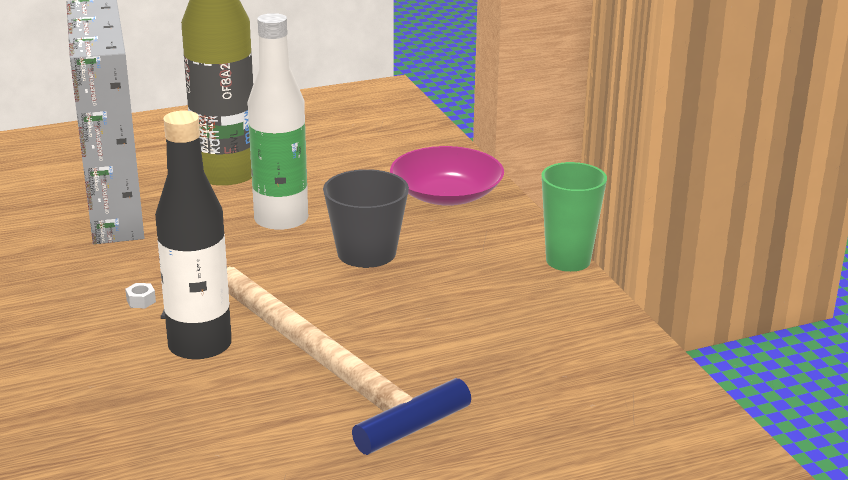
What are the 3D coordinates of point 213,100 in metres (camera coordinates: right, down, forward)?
(-0.236, -0.156, 1.521)

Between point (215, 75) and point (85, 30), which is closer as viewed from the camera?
point (85, 30)

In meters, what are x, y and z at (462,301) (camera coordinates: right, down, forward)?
(0.038, 0.061, 1.352)

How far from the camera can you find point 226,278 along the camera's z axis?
49.10 inches

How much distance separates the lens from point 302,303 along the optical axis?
1346 millimetres

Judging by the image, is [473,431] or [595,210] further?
[595,210]

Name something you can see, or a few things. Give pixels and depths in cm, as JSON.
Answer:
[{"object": "bowl", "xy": [448, 174], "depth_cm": 159.2}, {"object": "cup", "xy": [370, 225], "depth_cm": 137.5}]

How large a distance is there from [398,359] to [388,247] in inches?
6.96

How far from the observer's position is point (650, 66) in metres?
2.39

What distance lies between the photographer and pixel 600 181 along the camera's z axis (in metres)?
1.39

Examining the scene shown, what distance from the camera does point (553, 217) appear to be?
137.8 centimetres

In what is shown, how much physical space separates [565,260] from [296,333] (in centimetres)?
30.5

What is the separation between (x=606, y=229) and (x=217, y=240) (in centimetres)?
154.2

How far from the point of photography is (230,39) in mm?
1492

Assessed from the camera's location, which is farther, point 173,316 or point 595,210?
point 595,210

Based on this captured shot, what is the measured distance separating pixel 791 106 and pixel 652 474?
1.55 m

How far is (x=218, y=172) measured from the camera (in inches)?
61.58

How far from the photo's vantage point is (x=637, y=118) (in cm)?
246.6
